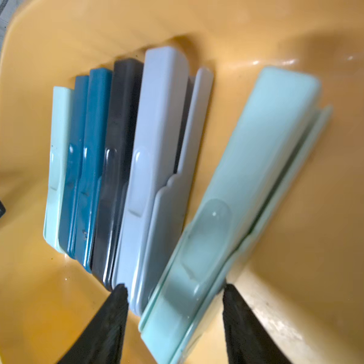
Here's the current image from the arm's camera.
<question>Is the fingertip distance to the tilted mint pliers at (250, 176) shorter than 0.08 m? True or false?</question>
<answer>true</answer>
